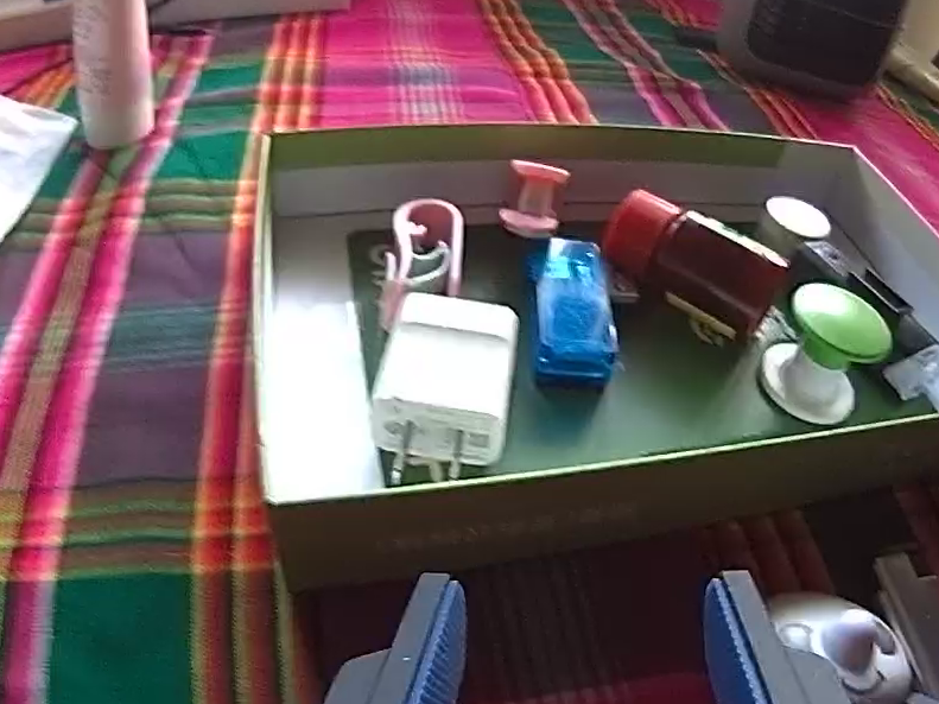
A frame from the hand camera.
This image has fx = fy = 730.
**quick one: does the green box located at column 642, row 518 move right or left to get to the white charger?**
Left

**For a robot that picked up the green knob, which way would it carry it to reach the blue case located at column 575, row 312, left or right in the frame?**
Left

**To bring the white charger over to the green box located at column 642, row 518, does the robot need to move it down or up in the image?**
Down

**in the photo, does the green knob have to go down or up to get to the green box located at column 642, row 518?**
Down

